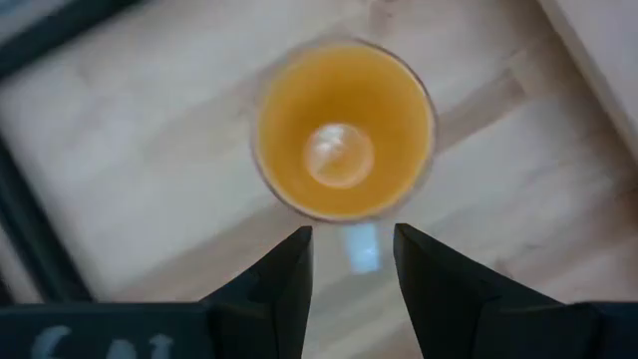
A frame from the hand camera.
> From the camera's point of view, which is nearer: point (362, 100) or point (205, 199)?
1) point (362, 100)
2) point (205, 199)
1
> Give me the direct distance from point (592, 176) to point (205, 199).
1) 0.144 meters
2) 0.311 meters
2
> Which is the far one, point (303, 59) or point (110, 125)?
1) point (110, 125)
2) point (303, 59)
1
